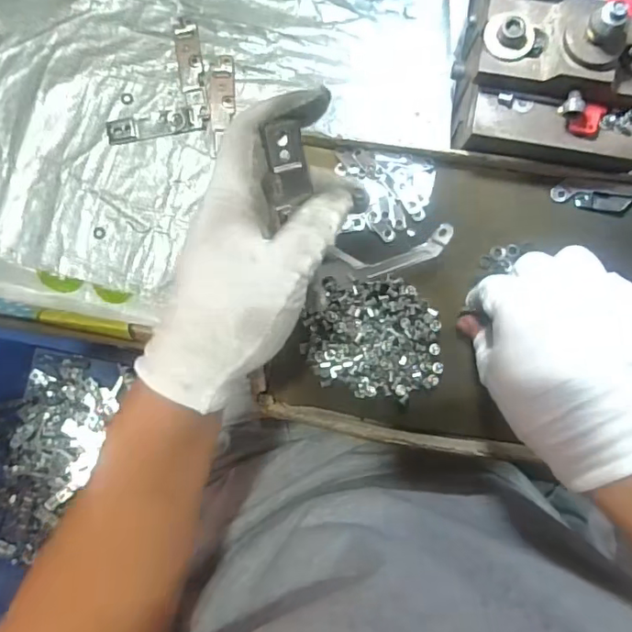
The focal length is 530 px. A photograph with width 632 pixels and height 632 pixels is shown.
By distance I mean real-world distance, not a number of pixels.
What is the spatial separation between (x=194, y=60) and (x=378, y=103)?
160 millimetres

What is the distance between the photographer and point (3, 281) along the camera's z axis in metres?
0.429

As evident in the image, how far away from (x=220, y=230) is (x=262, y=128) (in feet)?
0.181

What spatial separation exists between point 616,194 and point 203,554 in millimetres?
384

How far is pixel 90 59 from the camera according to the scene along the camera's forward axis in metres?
0.446

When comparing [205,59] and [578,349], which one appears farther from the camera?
[205,59]

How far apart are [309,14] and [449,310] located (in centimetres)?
28.1

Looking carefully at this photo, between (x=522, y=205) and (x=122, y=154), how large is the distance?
1.050 ft

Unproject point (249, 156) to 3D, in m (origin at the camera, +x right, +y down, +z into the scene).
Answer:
(-0.031, -0.075, 0.246)

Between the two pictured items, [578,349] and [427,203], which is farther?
[427,203]

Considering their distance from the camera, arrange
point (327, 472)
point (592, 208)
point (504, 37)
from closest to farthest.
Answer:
point (504, 37)
point (592, 208)
point (327, 472)

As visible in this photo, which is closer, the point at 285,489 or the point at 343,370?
the point at 343,370

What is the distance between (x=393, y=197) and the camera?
1.180 ft

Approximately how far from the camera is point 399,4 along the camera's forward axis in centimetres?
43.9

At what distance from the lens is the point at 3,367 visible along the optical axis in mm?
1003

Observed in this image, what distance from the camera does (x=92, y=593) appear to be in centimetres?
29.4

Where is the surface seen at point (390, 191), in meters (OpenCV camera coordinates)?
(0.051, -0.086, 0.359)

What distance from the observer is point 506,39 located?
304mm

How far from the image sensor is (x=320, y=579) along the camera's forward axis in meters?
0.314

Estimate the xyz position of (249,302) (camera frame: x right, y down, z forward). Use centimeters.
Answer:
(-2.9, -0.7, 23.7)

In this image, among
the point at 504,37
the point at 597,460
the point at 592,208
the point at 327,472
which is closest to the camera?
the point at 597,460

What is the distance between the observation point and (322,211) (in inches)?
10.25

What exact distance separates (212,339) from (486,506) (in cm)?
21.7
